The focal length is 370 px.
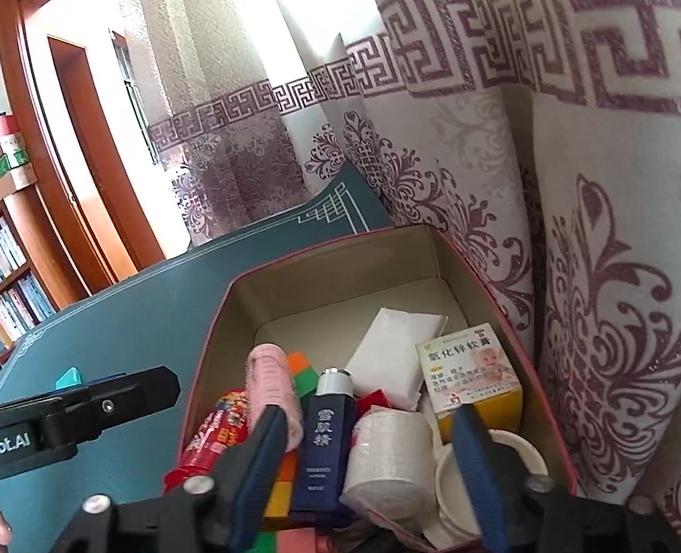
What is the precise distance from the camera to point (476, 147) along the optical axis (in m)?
0.139

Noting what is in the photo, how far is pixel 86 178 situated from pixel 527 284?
1729 mm

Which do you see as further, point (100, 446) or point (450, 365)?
point (100, 446)

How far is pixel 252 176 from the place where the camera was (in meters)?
0.566

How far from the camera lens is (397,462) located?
12.9cm

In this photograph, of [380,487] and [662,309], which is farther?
[380,487]

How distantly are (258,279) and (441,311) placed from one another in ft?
0.508

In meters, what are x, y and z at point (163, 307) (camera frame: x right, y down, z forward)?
(-0.234, 0.035, 0.444)

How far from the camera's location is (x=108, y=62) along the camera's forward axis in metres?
2.114

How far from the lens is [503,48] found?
0.125 meters

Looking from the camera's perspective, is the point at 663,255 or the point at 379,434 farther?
the point at 379,434

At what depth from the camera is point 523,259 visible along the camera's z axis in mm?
158

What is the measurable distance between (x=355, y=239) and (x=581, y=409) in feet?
0.742

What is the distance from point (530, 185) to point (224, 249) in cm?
46.2

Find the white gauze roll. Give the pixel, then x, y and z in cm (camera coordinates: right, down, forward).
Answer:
(390, 462), at (1.9, 7.2, 13.0)

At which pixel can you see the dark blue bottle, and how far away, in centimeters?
(325, 447), 15.8 centimeters

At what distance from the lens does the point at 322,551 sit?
0.429 feet

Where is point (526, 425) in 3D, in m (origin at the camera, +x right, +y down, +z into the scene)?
(0.091, 0.072, 0.154)

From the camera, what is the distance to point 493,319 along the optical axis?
19.2cm
